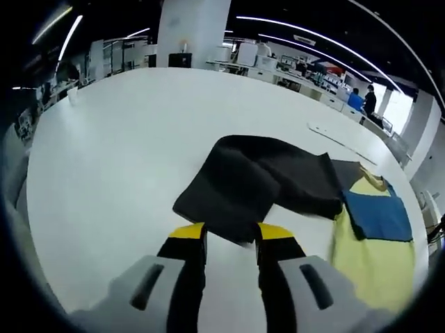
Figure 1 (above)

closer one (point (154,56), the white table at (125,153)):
white table at (125,153)
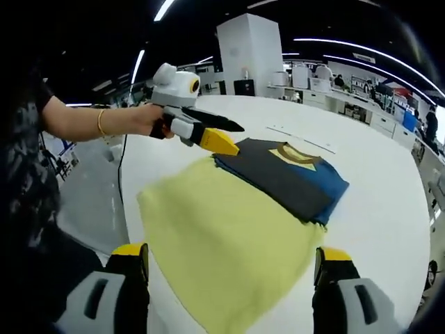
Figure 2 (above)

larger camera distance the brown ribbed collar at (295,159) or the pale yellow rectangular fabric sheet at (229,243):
brown ribbed collar
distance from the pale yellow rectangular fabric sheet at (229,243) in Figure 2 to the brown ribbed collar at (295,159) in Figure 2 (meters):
0.269
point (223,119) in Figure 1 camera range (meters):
0.320
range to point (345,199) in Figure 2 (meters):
0.235
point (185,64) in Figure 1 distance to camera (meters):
1.900
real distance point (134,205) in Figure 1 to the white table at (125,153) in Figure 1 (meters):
0.108
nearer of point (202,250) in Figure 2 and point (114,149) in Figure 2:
point (202,250) in Figure 2
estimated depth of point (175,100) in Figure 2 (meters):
0.195
